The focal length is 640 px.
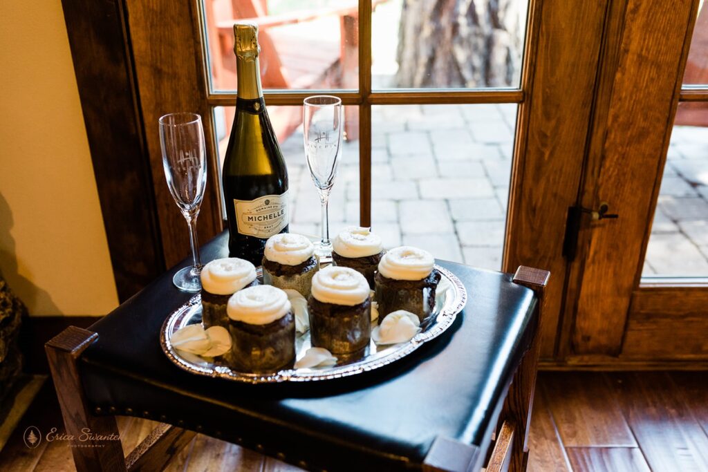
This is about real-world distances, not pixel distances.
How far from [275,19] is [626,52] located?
0.67m

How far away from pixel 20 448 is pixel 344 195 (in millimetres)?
1027

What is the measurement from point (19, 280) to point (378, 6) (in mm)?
1009

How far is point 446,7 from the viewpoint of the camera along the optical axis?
3.99 ft

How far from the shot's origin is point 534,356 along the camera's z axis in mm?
998

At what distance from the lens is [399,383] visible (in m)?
0.76

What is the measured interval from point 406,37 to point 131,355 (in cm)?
79

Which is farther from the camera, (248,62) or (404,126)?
(404,126)

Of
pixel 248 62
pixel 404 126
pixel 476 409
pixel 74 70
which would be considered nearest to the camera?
pixel 476 409

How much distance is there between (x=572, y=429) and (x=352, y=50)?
0.94 meters

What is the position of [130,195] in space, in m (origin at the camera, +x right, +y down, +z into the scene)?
(-0.47, -0.08, 1.33)

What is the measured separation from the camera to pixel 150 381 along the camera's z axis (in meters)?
0.78

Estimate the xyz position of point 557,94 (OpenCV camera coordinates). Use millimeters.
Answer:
(393, -274, 1229)

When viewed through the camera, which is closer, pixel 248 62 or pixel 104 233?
pixel 248 62

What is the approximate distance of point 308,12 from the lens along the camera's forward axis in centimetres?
123

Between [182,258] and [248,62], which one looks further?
[182,258]

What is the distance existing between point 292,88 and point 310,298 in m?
0.59

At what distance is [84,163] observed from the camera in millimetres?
1330

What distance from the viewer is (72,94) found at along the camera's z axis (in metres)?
1.26

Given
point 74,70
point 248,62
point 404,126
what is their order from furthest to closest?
point 404,126 → point 74,70 → point 248,62

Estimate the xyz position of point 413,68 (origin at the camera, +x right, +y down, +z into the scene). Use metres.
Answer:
(0.12, -0.33, 1.25)

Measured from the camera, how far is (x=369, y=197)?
134 centimetres

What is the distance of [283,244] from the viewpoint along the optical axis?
895 mm
